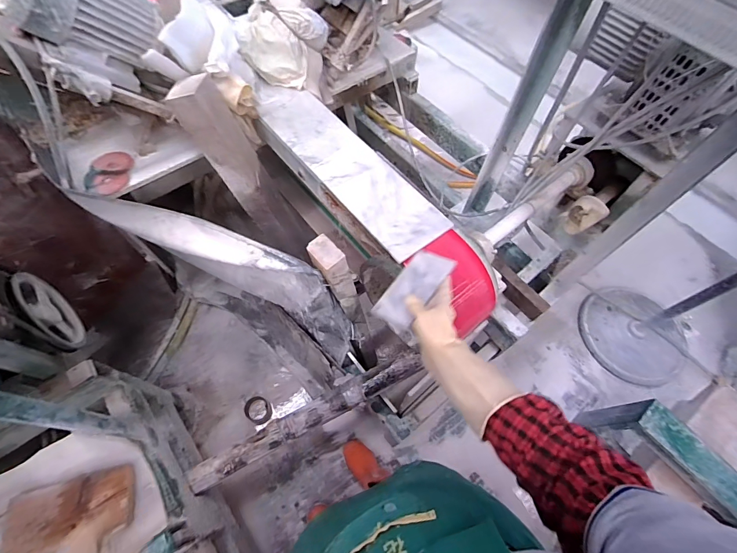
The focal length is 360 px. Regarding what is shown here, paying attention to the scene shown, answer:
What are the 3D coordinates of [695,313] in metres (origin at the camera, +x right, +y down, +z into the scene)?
(1.451, 0.163, 1.592)

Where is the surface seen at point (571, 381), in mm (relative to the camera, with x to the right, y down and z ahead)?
(754, 390, 1331)

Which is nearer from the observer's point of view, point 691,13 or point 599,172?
point 691,13

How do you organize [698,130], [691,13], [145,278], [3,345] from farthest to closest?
[145,278] → [698,130] → [3,345] → [691,13]

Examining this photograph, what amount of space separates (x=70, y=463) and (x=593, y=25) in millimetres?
1385

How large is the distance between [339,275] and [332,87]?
58.0cm

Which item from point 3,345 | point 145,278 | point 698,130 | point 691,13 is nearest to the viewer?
point 691,13

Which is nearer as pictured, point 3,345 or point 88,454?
point 3,345

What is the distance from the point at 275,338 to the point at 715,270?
79.33 inches

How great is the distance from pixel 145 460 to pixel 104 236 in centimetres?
78.4

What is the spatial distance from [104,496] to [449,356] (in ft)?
2.62

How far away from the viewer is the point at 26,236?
3.249 ft

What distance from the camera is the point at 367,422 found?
4.039 ft

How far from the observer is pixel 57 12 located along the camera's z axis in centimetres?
60.2

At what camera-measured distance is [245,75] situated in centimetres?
86.1

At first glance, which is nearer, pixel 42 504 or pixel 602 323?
pixel 42 504

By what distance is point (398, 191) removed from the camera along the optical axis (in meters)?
0.77

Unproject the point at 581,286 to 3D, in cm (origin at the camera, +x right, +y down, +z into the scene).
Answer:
(87.6, 4.2, 147.5)

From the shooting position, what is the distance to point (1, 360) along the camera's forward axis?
2.252ft

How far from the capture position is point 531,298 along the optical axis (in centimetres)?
102.1

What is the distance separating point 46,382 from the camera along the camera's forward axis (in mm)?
796

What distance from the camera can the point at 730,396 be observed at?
2.319 feet

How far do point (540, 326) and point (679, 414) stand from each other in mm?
707
